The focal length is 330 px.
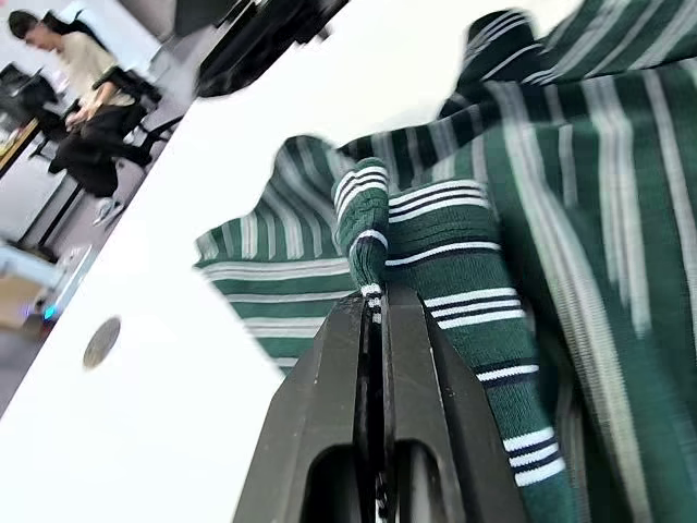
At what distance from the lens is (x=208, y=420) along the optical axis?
0.662 feet

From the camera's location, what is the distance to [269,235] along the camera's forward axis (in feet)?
0.704

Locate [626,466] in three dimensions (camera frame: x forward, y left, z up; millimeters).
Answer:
(90, -74, -52)

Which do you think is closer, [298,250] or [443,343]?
[443,343]

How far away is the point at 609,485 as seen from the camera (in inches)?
3.62

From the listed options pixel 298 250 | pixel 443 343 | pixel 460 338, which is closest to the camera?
pixel 443 343

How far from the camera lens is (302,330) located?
6.50 inches

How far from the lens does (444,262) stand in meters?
0.109

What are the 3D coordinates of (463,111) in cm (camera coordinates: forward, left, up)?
(19.6, -6.1, 10.0)

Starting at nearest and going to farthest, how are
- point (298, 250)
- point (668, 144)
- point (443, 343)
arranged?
point (443, 343) → point (668, 144) → point (298, 250)

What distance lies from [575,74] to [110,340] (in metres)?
0.413

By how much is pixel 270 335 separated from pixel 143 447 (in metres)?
0.137

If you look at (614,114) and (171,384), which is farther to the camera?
(171,384)

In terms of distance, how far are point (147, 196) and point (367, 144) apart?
37.7 centimetres

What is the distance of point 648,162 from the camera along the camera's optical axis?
138 mm

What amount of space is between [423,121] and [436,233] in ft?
0.534

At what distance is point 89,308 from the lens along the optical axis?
367mm

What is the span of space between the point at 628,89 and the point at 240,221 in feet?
0.760

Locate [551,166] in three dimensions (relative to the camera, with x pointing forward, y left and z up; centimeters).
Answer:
(14.8, -8.6, 5.1)

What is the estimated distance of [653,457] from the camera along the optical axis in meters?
0.090

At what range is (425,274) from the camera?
0.357 feet

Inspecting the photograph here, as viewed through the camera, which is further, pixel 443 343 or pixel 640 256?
pixel 640 256

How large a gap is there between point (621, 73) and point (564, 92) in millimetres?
27
